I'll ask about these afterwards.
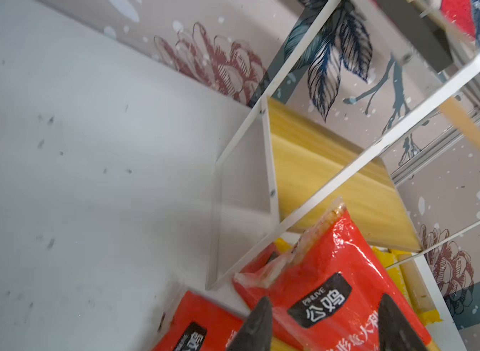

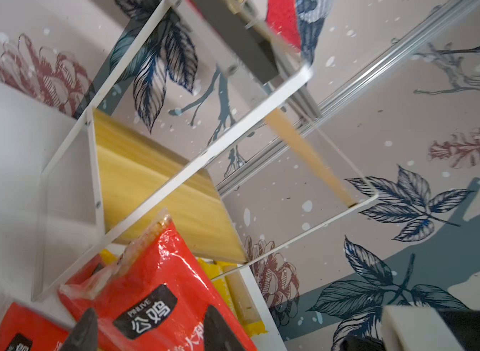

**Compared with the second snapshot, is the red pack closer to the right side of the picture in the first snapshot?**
yes

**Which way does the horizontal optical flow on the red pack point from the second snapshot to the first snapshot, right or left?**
right

